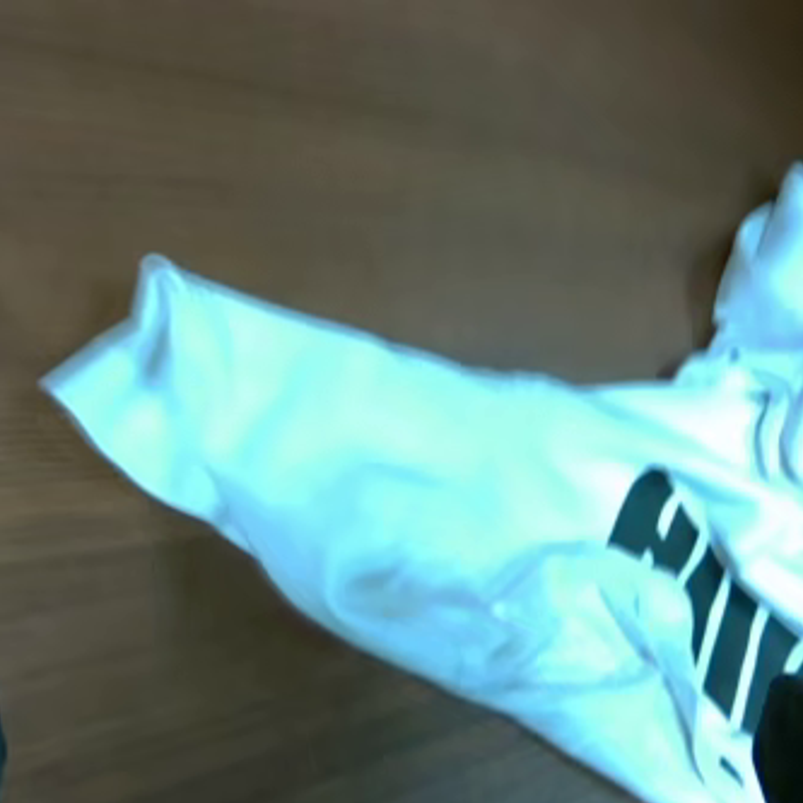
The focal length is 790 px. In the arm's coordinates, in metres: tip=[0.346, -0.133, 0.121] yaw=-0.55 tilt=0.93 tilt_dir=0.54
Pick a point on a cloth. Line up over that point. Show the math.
Cloth: pixel (418, 481)
Going straight down, the gripper lands at: (108, 705)
Error right in the picture ≈ 0.090 m
Error up in the picture ≈ 0.073 m
Picture right, in the arm's axes = (cos(yaw), sin(yaw)) = (cos(-0.55), sin(-0.55)) = (0.853, -0.523)
Picture up, in the arm's axes = (-sin(yaw), cos(yaw)) = (0.523, 0.853)
Move = error right × picture right + error up × picture up = 0.090 × (0.853, -0.523) + 0.073 × (0.523, 0.853) = (0.115, 0.015) m
Goal = tip + move = (0.346, -0.133) + (0.115, 0.015) = (0.461, -0.118) m
Length of the move = √(0.115² + 0.015²) = 0.116 m
Already lined up (within 0.02 m)? 0.116 ≥ 0.02, so no
